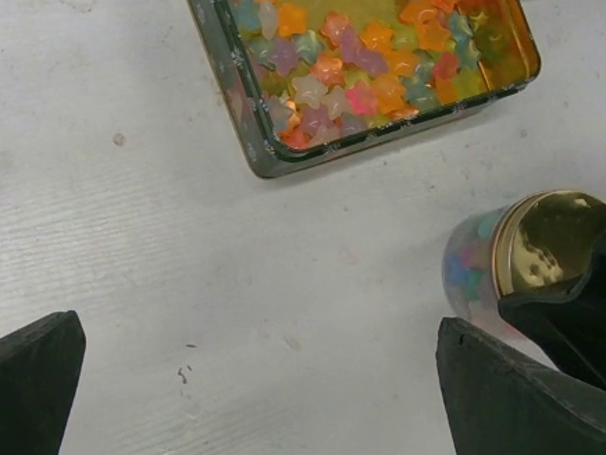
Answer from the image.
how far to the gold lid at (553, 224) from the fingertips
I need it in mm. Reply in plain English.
224 mm away.
